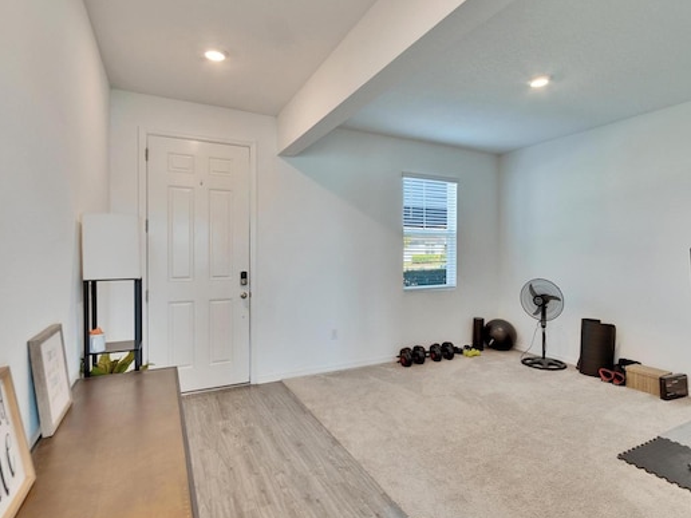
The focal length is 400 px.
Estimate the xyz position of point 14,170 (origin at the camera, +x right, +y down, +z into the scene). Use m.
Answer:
(-0.96, -0.26, 1.22)

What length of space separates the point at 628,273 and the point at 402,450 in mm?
3046

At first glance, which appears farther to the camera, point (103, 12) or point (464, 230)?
point (464, 230)

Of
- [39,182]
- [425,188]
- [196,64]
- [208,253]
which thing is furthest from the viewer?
[425,188]

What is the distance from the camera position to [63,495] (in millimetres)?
1029

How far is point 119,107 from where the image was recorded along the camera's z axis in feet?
11.4

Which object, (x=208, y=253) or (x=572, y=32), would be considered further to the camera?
(x=208, y=253)

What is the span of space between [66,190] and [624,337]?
15.6 feet

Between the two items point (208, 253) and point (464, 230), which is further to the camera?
point (464, 230)

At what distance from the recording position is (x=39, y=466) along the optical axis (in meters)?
1.17

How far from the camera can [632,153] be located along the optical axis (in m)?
3.86

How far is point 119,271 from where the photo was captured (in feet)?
7.32

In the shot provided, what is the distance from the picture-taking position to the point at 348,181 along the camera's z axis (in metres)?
4.43

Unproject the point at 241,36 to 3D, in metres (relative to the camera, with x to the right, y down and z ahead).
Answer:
(-0.65, -1.40, 2.57)

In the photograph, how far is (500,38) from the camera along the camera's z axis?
8.10ft

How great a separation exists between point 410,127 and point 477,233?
1821 millimetres

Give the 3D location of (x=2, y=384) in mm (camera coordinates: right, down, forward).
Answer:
(-850, 313, 1048)

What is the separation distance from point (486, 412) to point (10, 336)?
304 cm

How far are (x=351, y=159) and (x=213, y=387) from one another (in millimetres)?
2720

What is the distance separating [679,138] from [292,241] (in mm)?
3780

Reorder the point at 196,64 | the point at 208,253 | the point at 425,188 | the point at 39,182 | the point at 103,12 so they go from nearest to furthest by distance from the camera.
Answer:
the point at 39,182
the point at 103,12
the point at 196,64
the point at 208,253
the point at 425,188

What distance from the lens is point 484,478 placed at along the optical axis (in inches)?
88.6

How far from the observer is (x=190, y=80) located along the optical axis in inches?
128
